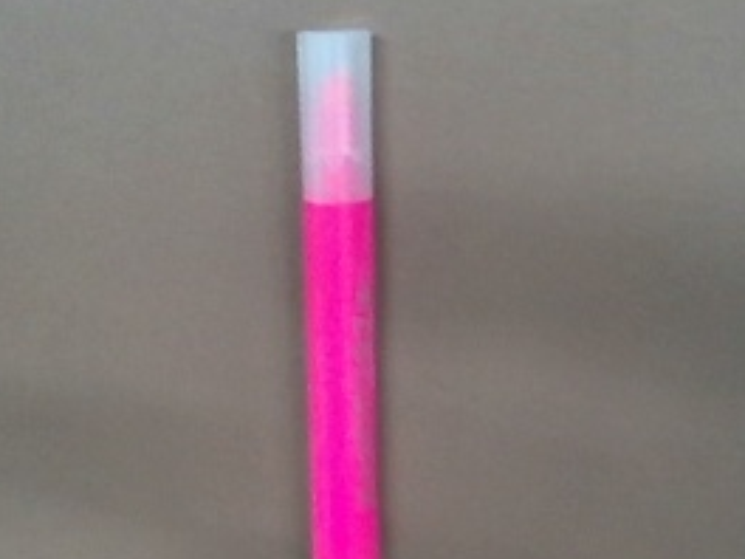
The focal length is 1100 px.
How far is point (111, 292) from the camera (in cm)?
25.6
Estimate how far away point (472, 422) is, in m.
0.26
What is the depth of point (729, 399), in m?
0.25
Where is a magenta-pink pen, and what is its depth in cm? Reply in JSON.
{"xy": [331, 55], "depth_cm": 22.5}
